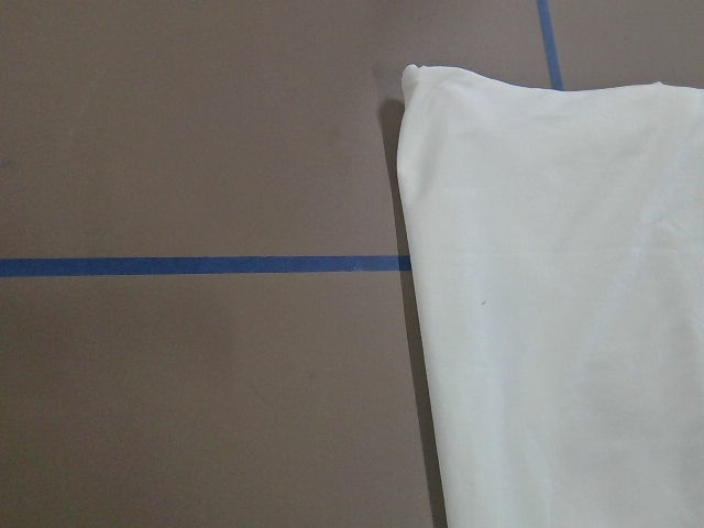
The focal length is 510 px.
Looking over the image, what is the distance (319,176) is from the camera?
0.325m

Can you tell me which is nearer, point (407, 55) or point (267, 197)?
point (267, 197)

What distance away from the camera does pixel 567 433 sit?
12.56 inches

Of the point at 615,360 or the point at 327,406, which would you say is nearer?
the point at 327,406

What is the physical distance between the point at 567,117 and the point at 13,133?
0.364 metres

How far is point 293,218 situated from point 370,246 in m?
0.051

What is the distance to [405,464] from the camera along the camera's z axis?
0.295 meters

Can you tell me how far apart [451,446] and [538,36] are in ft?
1.011

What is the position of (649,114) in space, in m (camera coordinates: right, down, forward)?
(0.230, -0.118, 0.396)

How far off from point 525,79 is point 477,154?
0.080m

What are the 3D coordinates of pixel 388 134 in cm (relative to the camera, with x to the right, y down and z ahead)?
(2.4, -8.9, 34.4)

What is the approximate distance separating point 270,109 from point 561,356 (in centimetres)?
24.6

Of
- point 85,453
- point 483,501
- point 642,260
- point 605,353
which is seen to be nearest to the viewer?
point 85,453

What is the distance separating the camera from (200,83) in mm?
323

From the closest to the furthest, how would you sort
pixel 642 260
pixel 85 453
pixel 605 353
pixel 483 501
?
pixel 85 453 → pixel 483 501 → pixel 605 353 → pixel 642 260

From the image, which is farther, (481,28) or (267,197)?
(481,28)

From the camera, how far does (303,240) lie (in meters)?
0.313

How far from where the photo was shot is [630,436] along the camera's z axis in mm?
328

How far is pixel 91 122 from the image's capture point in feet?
0.990

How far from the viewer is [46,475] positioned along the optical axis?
0.255 m

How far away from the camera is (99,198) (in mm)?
293

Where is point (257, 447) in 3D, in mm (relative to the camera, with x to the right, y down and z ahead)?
(-52, 99, 280)

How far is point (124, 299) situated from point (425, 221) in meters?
0.185
